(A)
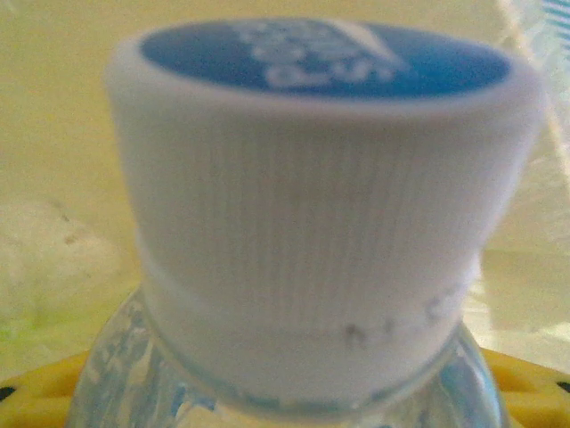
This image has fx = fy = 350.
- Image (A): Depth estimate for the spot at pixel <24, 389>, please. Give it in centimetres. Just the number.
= 6.1
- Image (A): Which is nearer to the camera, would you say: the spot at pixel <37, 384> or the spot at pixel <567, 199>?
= spot at pixel <37, 384>
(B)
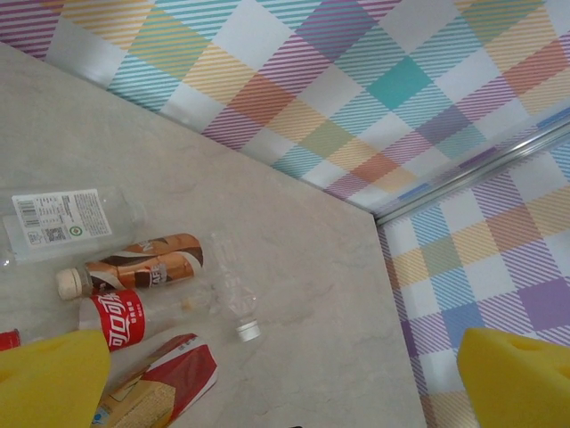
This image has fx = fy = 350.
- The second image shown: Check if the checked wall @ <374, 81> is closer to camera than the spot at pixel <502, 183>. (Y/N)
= Y
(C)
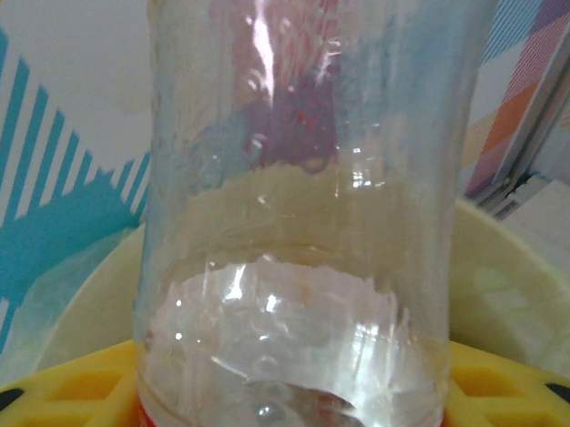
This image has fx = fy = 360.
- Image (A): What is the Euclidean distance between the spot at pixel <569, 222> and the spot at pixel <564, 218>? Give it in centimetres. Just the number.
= 0.7
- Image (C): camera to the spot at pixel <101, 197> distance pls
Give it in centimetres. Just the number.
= 20.3
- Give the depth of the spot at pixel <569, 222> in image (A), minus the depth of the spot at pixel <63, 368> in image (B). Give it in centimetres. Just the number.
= 38.7
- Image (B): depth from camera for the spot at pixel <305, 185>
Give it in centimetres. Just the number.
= 82.6
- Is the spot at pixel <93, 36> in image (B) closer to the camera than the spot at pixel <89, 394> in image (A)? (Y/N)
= N
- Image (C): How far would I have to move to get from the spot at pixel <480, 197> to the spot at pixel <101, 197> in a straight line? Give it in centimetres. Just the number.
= 60.4
